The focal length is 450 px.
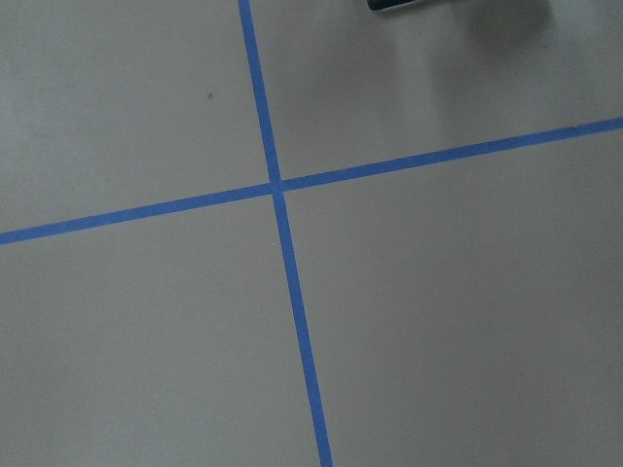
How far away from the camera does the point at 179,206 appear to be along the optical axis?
0.395 m

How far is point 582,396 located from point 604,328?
0.201ft

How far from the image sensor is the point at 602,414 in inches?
15.12

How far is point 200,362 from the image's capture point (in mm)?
387

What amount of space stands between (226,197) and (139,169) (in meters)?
0.081

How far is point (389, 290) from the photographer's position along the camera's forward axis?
0.391m

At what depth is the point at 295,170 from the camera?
0.398 meters

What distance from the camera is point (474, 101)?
0.402 m

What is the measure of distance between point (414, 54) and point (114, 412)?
16.02 inches

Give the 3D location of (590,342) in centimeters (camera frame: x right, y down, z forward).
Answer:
(24.0, 9.3, 38.8)

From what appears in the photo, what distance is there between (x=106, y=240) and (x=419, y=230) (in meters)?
0.272

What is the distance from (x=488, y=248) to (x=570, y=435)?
173mm

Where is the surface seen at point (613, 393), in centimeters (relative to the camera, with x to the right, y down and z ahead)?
(25.9, 13.6, 38.5)

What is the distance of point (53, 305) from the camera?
15.35 inches

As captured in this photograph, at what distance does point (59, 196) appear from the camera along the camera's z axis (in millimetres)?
396

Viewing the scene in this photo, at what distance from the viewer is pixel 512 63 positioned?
404 millimetres

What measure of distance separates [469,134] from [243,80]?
8.12 inches

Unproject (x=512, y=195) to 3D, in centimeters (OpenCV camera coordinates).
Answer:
(17.6, -3.6, 39.6)
